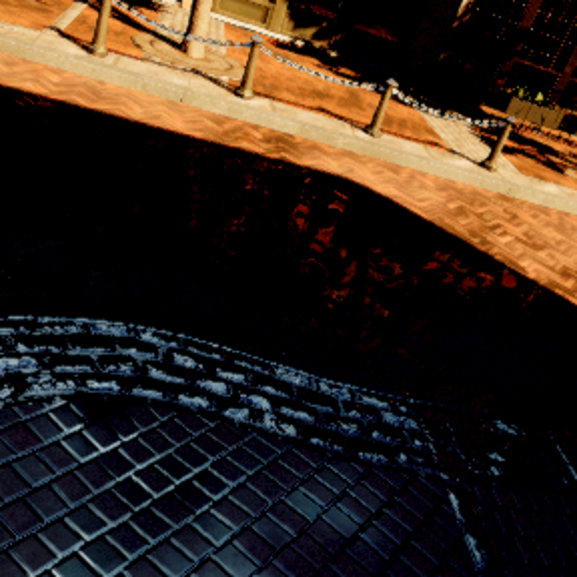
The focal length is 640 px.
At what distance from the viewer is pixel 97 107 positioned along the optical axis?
7364mm

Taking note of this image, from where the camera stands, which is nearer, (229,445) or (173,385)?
(229,445)

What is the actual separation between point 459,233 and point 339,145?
2.36 metres

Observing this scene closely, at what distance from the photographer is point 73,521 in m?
2.85

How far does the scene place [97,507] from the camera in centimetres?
294

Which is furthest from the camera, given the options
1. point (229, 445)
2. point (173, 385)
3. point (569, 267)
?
point (569, 267)

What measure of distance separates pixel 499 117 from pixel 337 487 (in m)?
13.2

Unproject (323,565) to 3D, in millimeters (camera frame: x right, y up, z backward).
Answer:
(166, -1263, -2919)

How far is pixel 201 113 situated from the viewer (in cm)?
837

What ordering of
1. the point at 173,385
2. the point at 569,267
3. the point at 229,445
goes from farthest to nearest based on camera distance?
the point at 569,267, the point at 173,385, the point at 229,445

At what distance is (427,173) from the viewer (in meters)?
9.31

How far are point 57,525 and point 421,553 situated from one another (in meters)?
1.71

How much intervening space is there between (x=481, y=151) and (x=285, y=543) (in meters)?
9.40

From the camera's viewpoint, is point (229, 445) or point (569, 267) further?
point (569, 267)

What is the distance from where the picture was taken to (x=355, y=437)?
3.70 meters

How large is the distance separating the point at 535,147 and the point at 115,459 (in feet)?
39.5

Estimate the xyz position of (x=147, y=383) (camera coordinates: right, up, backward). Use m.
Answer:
(-0.80, -0.55, -3.72)

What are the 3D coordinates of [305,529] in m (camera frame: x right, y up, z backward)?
(0.09, -1.16, -3.07)

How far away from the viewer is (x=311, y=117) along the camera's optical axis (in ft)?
30.7

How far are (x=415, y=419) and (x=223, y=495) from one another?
56.0 inches

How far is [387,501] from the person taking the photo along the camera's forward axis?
339 centimetres

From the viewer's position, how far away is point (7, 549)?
2.67 metres
